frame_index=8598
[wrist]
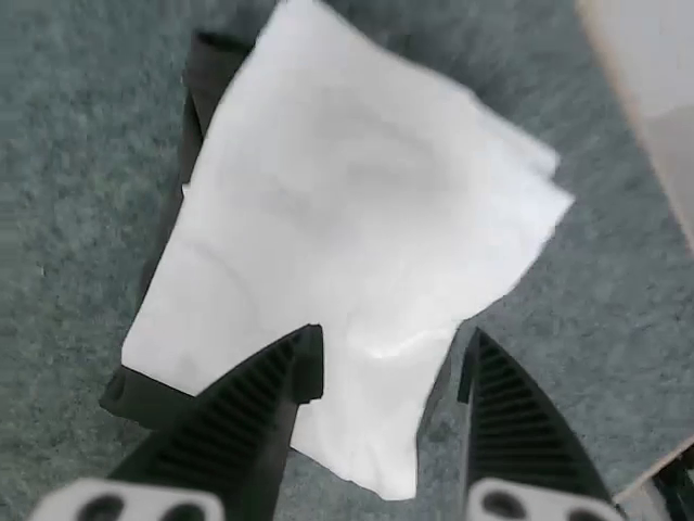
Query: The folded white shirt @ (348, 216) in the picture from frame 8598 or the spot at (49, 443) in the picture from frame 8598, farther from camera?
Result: The spot at (49, 443) in the picture from frame 8598
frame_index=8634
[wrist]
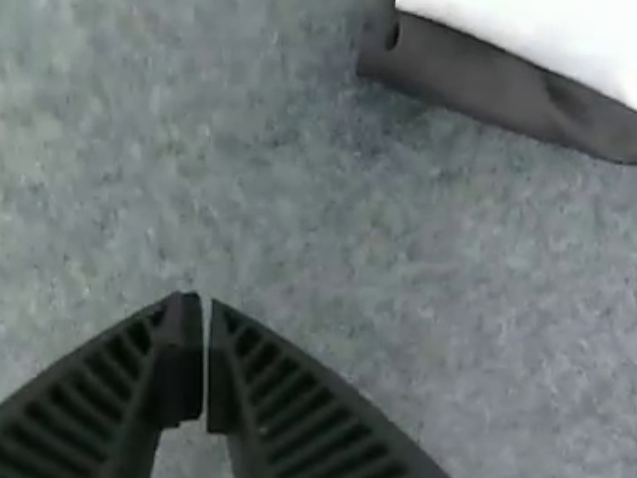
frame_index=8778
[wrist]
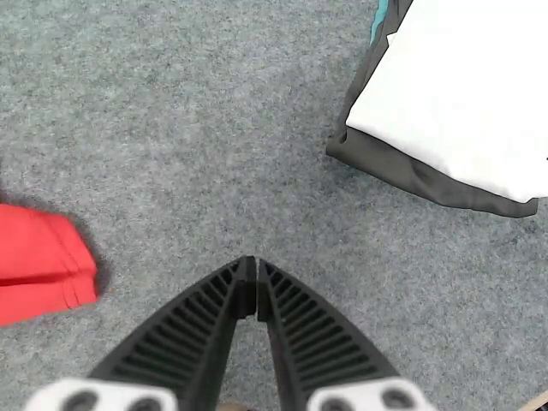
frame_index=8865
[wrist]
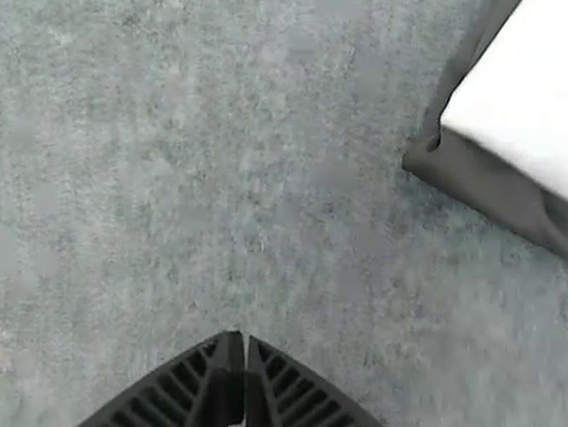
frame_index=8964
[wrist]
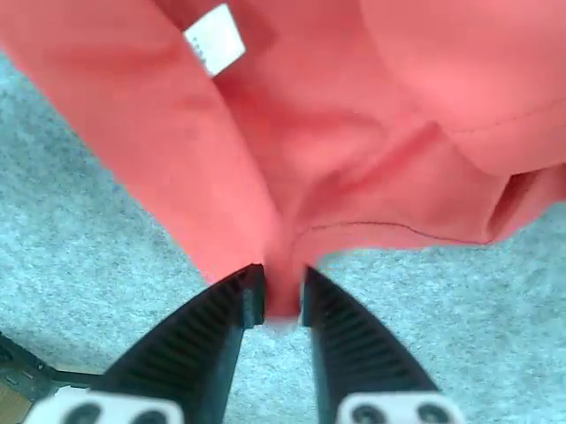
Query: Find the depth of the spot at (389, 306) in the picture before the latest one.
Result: 27.3 centimeters
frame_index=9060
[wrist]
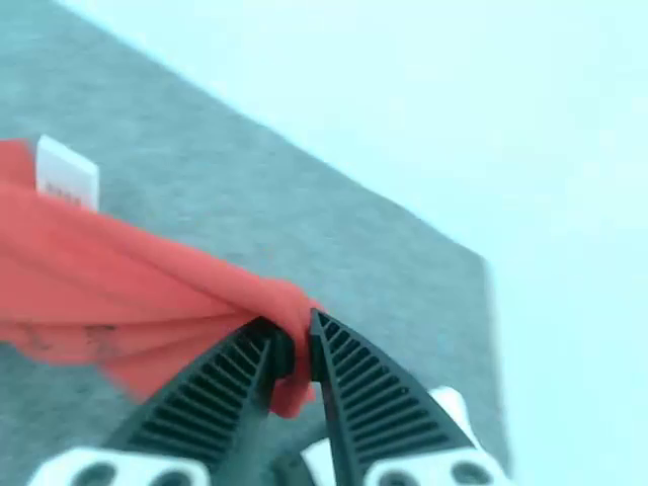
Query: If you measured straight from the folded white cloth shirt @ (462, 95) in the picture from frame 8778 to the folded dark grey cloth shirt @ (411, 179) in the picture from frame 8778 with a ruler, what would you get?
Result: 6.6 centimeters
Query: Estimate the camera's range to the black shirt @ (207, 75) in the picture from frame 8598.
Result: 19.9 centimeters
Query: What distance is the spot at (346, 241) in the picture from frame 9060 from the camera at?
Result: 56.8 centimeters
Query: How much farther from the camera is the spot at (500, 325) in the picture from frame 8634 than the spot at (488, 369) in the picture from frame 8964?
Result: 8.5 centimeters
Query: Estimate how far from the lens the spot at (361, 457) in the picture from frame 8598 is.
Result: 20.9 centimeters
